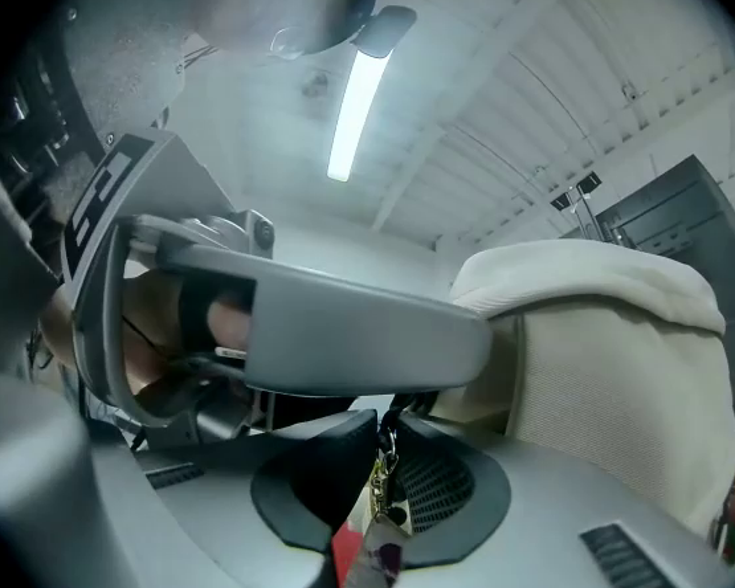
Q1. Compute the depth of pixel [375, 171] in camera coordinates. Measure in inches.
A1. 89.4 in

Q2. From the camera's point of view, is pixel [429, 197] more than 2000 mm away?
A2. Yes

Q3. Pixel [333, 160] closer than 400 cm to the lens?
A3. Yes

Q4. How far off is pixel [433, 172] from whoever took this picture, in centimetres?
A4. 215.4 cm

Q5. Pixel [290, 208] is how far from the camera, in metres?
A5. 2.694 m

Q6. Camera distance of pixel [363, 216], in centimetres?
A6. 300.2 cm

